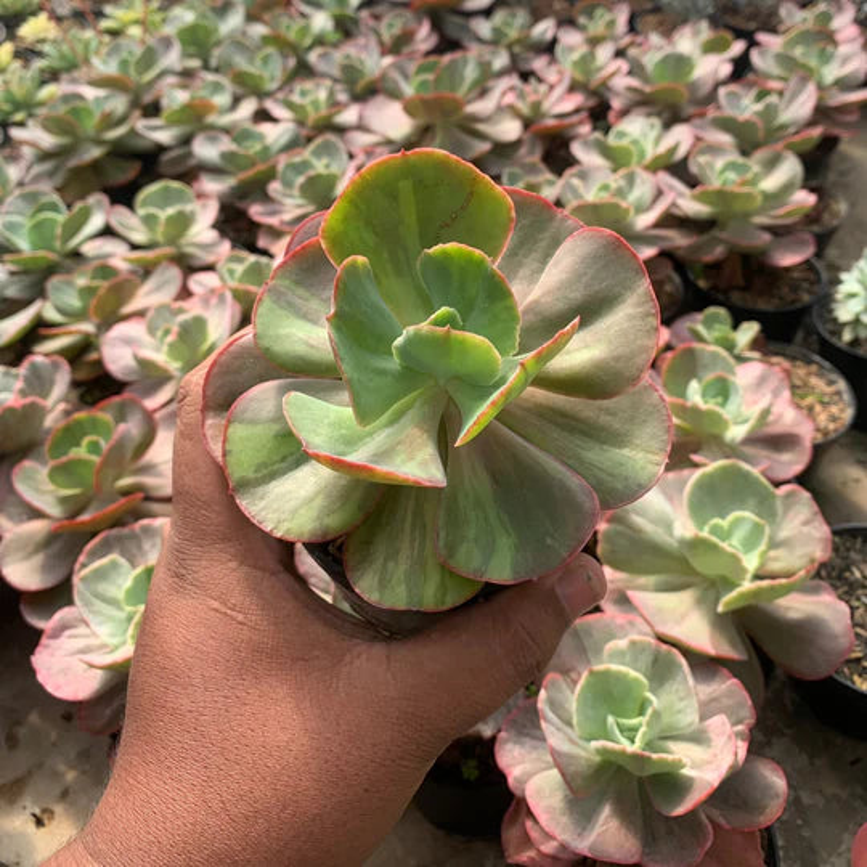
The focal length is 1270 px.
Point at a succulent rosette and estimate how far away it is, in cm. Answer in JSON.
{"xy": [442, 384], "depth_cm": 38.7}
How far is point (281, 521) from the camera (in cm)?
37.1
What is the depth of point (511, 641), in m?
0.401
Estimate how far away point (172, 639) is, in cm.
43.2
